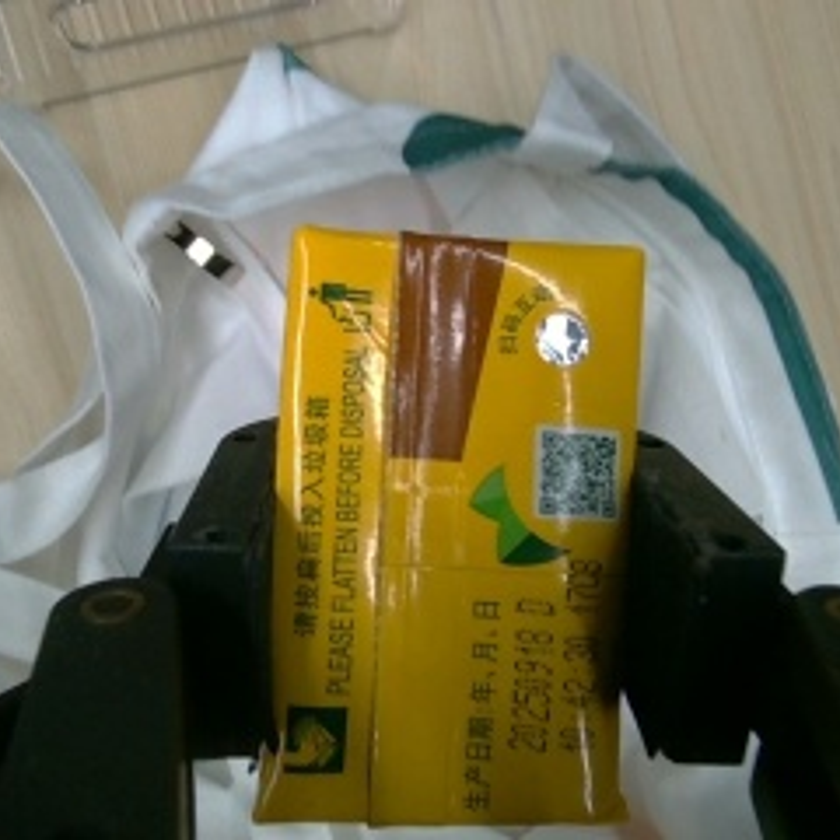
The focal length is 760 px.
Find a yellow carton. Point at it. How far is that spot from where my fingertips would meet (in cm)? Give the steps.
Where the fingertips would meet: pixel (423, 464), depth ≈ 11.2 cm
Yellow carton: pixel (463, 341), depth ≈ 7.1 cm
Ahead = object depth - fingertip depth = 7.1 - 11.2 = -4.1 cm
Right of the fingertips ≈ 0.1 cm
Down from the fingertips ≈ -1.4 cm
Total distance = √(ahead² + right² + down²) = √((-4.1)² + 0.1² + (-1.4)²) = 4.3 cm
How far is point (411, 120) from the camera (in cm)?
23.6
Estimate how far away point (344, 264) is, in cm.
7.2
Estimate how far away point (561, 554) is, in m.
0.071
